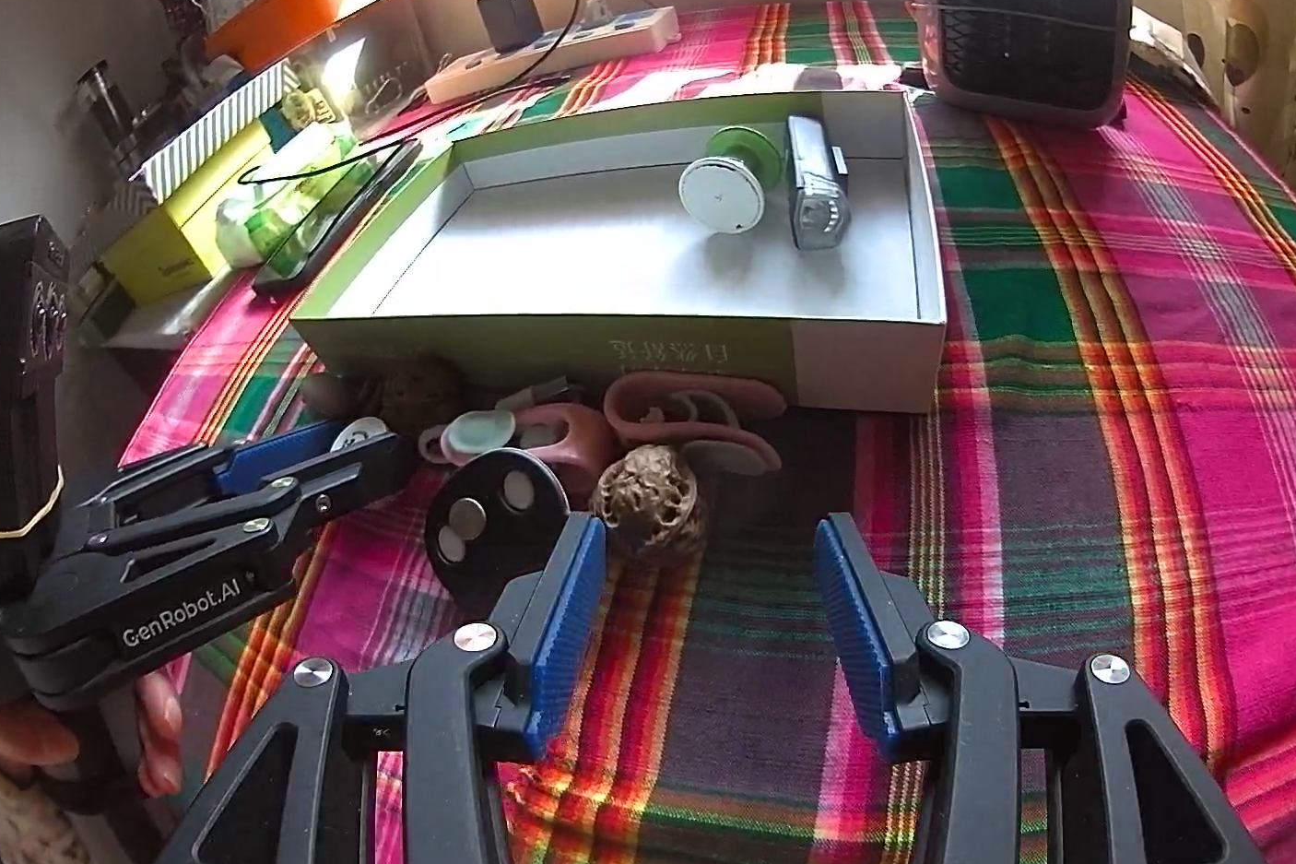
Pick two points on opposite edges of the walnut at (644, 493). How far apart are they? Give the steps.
True size ≈ 2.6 cm
Endpoints: (623, 458), (681, 557)
Size in pixels = √((681 − 623)² + (557 − 458)²) = 115 px
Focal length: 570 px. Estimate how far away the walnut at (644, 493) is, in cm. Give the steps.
Distance = focal length × true size ÷ size in pixels = 570 × 2.6 ÷ 115 = 12.9 cm
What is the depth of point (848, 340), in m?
0.13
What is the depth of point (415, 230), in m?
0.26
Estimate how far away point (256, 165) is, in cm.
39.7
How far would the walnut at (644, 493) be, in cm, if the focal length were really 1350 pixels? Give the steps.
Distance = focal length × true size ÷ size in pixels = 1350 × 2.6 ÷ 115 = 30.5 cm
